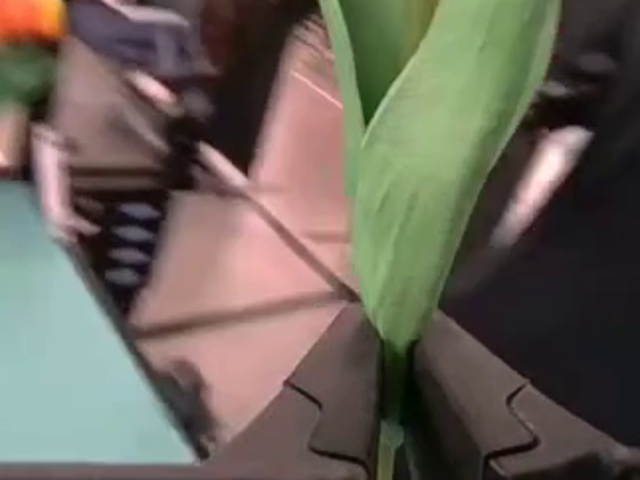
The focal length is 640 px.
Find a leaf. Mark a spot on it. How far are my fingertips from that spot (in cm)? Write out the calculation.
Where the fingertips would meet: pixel (390, 338), depth ≈ 11.0 cm
Leaf: pixel (442, 123), depth ≈ 9.0 cm
Ahead = object depth - fingertip depth = 9.0 - 11.0 = -2.0 cm
Right of the fingertips ≈ 0.6 cm
Down from the fingertips ≈ -3.3 cm
Distance = sqrt(ahead^2 + right^2 + down^2) = sqrt((-2.0)^2 + 0.6^2 + (-3.3)^2) = 3.9 cm
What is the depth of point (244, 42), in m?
2.93
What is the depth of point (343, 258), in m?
2.86
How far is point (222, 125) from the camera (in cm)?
310.7
